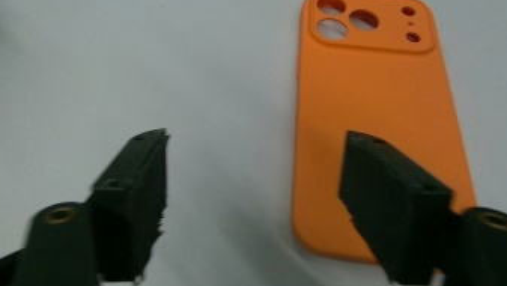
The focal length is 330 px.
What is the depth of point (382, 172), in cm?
7.7
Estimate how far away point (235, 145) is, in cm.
16.1
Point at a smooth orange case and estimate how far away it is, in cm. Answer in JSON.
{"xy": [373, 91], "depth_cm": 16.1}
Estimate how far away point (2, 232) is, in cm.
14.5
